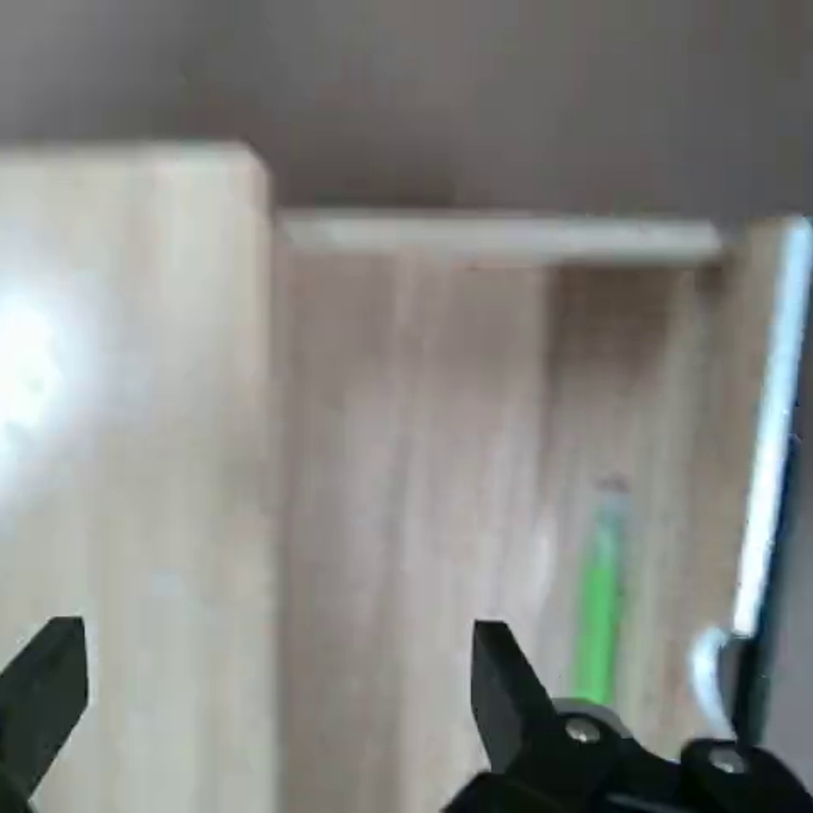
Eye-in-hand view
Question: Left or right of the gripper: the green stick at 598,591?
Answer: right

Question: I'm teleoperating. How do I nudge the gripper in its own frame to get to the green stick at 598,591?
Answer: right: 14.4 cm, down: 5.7 cm, forward: 16.3 cm

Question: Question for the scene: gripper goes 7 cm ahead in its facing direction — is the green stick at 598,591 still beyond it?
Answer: yep

